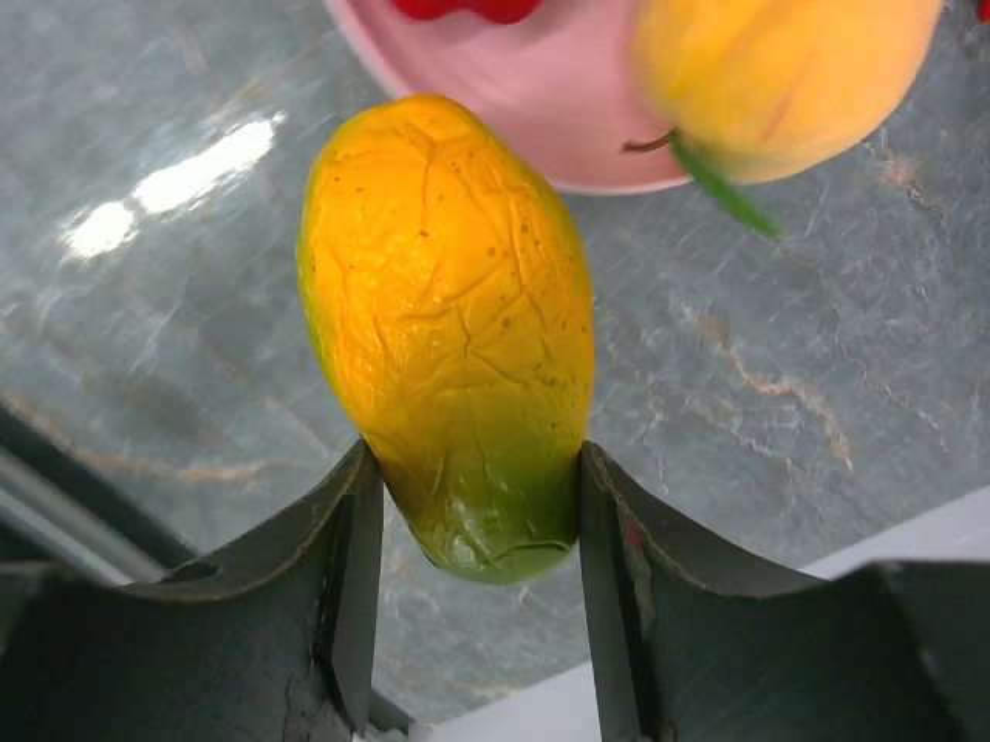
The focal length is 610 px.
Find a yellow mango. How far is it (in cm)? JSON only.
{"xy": [450, 325], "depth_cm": 11.3}
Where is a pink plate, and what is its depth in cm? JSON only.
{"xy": [526, 108], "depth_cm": 20.1}
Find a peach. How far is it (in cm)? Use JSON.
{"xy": [774, 70], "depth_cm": 14.7}
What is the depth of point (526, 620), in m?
0.389
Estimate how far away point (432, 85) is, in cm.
19.0
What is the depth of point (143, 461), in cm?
26.4
